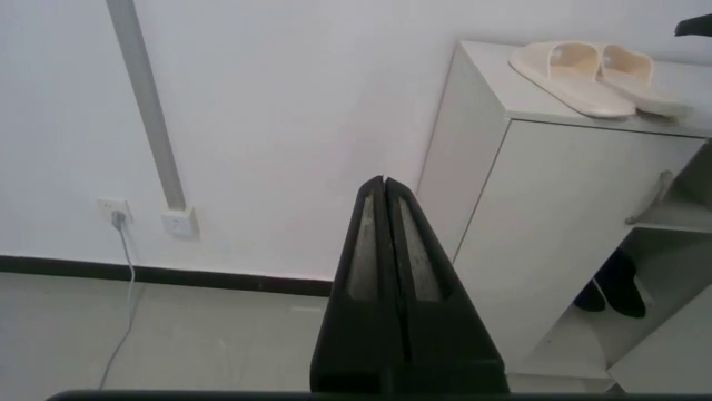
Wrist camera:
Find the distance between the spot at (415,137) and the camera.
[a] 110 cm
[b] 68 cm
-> b
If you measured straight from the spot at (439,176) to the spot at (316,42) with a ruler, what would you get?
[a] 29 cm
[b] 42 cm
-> a
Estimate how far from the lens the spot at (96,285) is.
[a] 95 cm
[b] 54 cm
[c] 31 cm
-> a
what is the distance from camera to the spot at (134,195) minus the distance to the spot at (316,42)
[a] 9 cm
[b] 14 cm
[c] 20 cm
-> c
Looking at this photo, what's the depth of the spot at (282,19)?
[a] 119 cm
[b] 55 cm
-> b
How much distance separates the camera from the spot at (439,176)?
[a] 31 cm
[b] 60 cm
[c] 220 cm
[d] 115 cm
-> b
